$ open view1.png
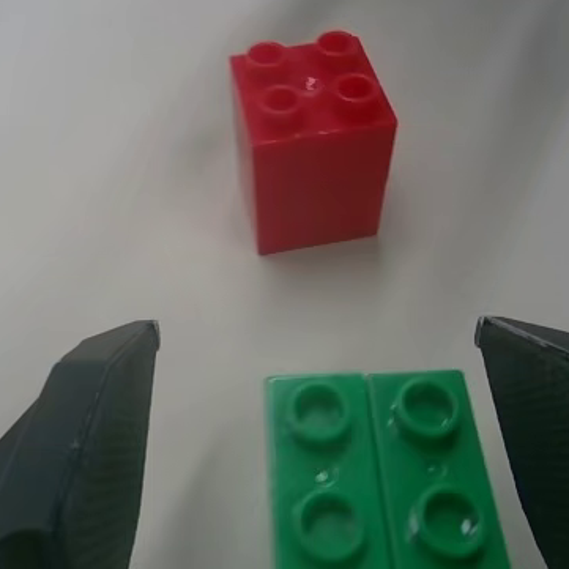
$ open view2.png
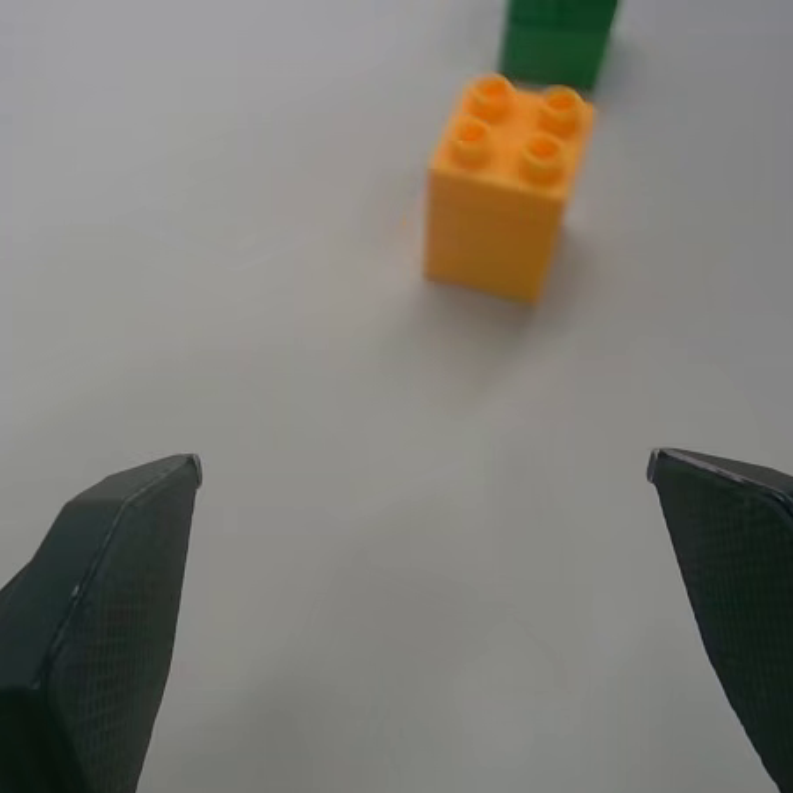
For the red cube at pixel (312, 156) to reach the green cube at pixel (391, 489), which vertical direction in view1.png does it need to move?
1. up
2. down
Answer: 2.
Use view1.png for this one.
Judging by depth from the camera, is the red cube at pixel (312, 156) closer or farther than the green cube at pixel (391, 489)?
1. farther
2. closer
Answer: 1.
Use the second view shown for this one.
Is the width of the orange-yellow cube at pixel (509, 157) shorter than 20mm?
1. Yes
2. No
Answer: 2.
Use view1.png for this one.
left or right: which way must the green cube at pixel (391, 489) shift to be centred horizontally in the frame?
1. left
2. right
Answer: 1.
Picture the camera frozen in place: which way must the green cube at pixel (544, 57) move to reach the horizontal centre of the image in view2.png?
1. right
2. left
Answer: 2.
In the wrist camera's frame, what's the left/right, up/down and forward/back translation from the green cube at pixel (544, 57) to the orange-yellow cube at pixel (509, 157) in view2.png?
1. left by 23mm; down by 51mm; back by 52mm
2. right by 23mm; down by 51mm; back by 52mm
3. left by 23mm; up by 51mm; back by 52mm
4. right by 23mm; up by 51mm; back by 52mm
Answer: 1.
